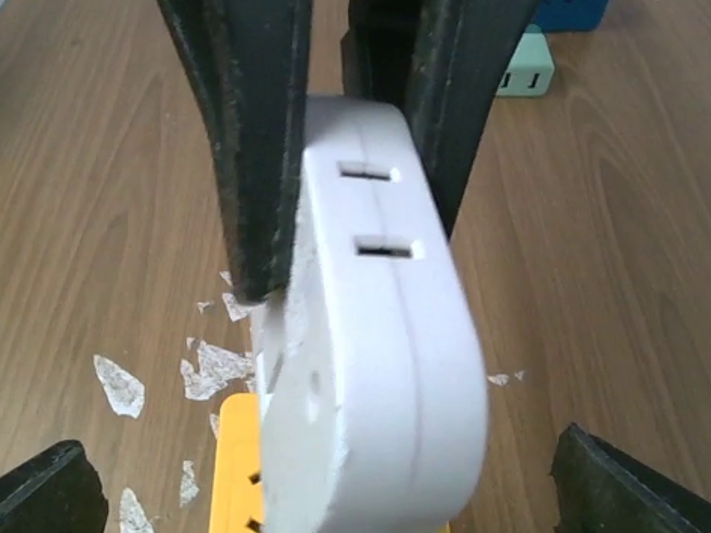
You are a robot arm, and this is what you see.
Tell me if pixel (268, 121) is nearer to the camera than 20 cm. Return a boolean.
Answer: True
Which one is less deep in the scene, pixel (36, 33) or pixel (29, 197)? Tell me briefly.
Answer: pixel (29, 197)
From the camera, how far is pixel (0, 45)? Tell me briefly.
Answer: 40.1 cm, roughly.
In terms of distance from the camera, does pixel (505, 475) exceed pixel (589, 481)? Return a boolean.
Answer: True
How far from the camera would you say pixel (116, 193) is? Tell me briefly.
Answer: About 32.1 cm.
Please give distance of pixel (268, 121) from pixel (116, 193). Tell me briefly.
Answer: 27.7 cm
